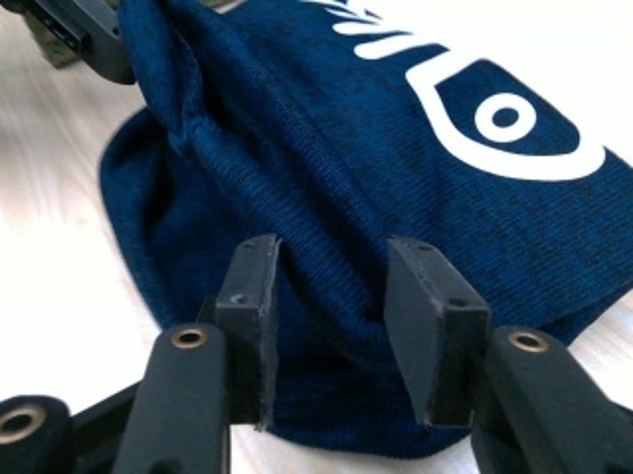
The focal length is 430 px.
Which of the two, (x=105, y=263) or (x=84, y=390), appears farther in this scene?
(x=105, y=263)

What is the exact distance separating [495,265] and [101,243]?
0.17m

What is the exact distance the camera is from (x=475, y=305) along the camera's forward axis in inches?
2.88

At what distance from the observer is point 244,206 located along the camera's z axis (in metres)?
0.12

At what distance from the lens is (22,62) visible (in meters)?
0.30

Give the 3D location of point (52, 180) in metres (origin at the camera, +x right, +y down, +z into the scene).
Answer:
(-0.147, -0.031, 0.229)

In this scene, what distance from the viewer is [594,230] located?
0.487ft

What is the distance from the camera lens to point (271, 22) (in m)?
0.18

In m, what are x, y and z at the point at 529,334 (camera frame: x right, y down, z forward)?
(0.034, 0.016, 0.071)

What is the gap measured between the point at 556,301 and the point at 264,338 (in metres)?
0.11

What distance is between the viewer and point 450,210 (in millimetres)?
148

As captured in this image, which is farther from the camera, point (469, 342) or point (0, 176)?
point (0, 176)

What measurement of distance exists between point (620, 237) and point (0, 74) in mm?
379

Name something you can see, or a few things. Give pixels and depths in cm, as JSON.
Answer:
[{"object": "cloth", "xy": [327, 287], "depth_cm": 10.4}]

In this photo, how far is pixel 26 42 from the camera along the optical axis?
0.32 meters

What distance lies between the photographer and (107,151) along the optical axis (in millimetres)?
208

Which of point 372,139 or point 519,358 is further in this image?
point 372,139
